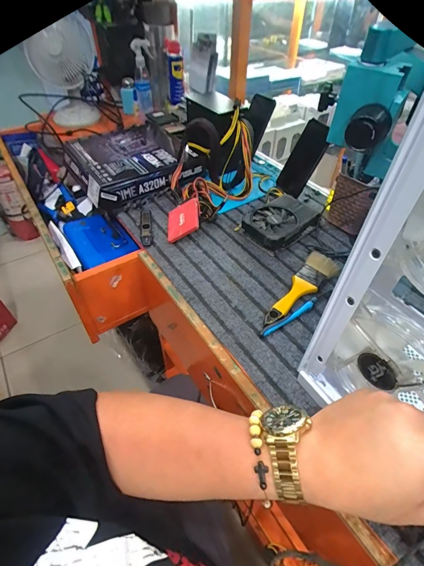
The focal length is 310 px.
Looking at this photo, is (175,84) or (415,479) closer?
(415,479)

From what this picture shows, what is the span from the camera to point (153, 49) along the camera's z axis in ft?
3.23

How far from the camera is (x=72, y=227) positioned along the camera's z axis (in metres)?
0.76

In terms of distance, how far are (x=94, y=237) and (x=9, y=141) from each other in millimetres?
554

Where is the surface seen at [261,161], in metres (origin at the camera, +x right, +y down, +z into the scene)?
(0.137, -0.339, 0.863)

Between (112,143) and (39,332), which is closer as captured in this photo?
(112,143)

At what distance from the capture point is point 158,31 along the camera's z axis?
95.8cm

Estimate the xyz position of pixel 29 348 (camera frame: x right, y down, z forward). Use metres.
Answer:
(-0.808, 0.288, 1.370)

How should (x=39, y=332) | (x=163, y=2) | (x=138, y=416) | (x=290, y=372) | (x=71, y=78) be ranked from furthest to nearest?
(x=39, y=332) > (x=71, y=78) > (x=163, y=2) > (x=290, y=372) > (x=138, y=416)

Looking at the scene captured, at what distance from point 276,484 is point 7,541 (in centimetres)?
19.4

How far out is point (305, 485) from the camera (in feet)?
0.81

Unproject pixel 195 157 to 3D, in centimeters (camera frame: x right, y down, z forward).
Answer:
(-4.0, -30.4, 75.1)

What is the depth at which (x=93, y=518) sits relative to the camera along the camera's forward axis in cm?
26.2

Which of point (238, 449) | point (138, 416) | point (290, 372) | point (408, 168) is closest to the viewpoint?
point (408, 168)

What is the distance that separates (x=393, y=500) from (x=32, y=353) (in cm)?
149.3

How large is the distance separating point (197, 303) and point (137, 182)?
0.35 meters

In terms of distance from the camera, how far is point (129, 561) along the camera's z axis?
0.866 feet

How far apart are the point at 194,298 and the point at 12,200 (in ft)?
5.36

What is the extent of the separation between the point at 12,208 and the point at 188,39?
1.32 metres

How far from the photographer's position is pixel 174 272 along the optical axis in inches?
22.38

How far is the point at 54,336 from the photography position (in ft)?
4.64

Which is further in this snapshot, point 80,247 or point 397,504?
point 80,247

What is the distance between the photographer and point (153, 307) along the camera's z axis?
0.77 meters
